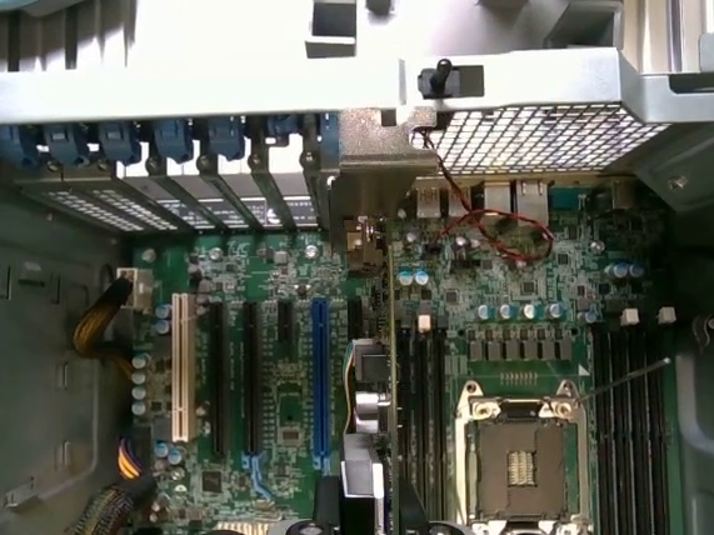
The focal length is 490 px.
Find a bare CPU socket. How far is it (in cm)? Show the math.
Position in the image: (520, 465)
Opposite edges: (457, 465), (583, 465)
Size in the image = 583 - 457 = 126 px
Actual size ≈ 7.3 cm
Distance from the camera = focal length · actual size / size in the image = 490 · 7.3 / 126 = 28.4 cm
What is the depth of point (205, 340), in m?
0.298
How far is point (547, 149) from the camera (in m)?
0.226
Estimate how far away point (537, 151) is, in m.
0.227
